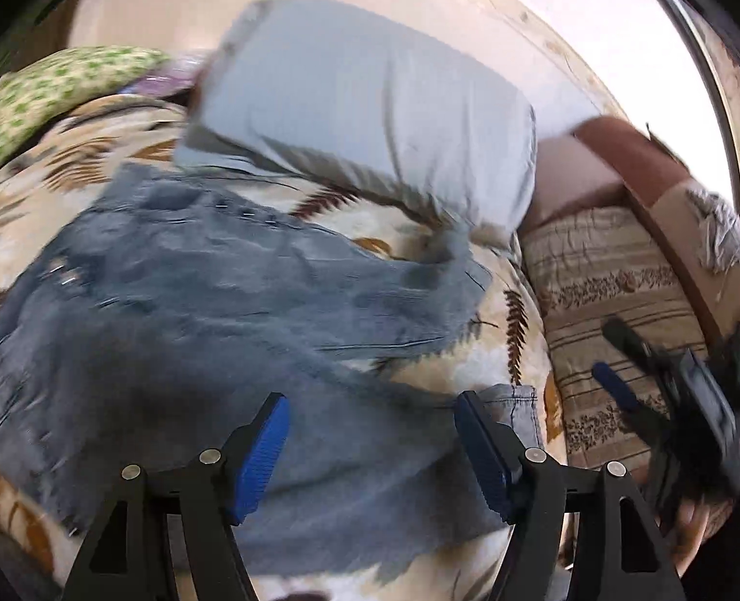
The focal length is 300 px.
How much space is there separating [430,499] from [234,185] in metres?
0.459

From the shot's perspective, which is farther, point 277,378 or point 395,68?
point 395,68

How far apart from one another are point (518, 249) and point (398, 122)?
37.1 centimetres

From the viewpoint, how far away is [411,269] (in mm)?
354

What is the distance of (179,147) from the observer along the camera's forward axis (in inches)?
13.83

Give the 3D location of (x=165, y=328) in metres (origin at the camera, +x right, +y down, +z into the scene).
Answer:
(-0.150, 0.018, 0.184)

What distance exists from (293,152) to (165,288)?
11.86 inches

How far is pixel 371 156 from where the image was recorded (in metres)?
0.442

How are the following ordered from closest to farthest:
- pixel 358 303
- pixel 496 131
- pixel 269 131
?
1. pixel 358 303
2. pixel 269 131
3. pixel 496 131

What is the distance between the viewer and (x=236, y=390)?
189 mm

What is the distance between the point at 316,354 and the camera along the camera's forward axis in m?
0.235

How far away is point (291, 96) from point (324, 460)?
18.43 inches

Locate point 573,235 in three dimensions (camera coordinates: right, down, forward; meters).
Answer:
(0.449, -0.150, 0.552)

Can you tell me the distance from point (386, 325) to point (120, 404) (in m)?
0.249

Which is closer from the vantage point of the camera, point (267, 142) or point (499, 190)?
point (267, 142)

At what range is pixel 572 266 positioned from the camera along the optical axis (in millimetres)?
516

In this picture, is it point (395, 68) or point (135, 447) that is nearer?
point (135, 447)

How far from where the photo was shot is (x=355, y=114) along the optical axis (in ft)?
1.356

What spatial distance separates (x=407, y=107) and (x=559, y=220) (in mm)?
431

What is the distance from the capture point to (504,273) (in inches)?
20.51

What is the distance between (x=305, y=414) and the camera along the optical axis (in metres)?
0.204

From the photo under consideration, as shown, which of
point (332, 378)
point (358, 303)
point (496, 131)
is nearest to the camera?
point (332, 378)

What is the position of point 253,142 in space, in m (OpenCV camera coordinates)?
(-0.171, -0.236, 0.381)
